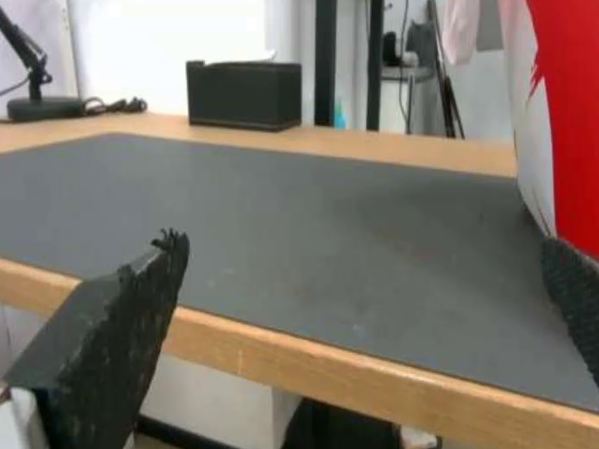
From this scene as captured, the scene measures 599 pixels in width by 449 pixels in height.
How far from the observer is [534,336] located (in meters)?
0.23

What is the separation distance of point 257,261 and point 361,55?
127.6cm

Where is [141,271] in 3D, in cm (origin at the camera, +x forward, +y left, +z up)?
(11.1, 4.0, -0.9)

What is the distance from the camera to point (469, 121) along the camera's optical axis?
9.598ft

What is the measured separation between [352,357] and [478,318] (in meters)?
0.08

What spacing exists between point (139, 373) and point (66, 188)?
0.44m

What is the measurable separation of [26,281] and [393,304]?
0.26 metres

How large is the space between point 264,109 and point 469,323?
24.78 inches

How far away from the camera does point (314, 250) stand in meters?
0.34

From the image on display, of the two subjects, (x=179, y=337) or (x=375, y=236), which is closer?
(x=179, y=337)

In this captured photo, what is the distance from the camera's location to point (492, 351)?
0.22 m

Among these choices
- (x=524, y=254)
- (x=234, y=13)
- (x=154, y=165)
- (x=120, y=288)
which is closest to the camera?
(x=120, y=288)

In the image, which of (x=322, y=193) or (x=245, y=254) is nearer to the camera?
(x=245, y=254)

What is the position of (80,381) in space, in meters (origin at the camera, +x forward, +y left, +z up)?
(0.083, 0.041, -0.023)

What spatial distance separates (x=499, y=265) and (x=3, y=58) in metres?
1.31

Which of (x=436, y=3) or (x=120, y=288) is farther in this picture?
(x=436, y=3)

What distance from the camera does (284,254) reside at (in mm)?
332

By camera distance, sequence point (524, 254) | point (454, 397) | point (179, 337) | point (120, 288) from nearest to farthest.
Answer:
point (120, 288)
point (454, 397)
point (179, 337)
point (524, 254)

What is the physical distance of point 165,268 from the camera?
0.12m

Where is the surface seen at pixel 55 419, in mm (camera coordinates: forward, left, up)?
(78, 44, -26)

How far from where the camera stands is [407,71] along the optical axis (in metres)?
1.91

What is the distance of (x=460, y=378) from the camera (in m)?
0.20

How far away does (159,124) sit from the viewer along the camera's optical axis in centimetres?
91.4
